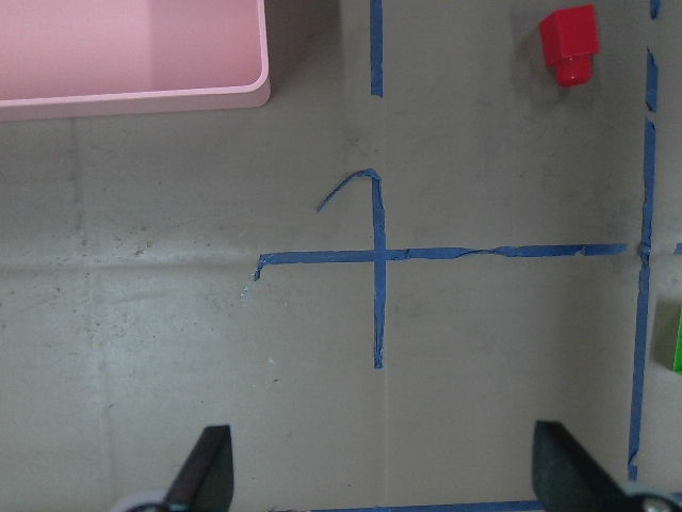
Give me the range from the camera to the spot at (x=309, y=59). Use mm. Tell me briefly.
Roughly 411mm.
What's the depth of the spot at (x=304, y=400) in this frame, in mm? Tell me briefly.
About 448mm from the camera.
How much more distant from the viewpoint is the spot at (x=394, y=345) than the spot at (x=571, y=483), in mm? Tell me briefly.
Something like 325mm.
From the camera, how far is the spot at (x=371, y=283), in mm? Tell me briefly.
I'd say 437mm.
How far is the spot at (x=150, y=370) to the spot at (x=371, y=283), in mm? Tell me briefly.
It comes to 210mm.
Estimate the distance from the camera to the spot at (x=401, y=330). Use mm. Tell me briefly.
Looks like 443mm.
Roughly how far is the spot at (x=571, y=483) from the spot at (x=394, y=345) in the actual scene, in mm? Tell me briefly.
About 326mm.
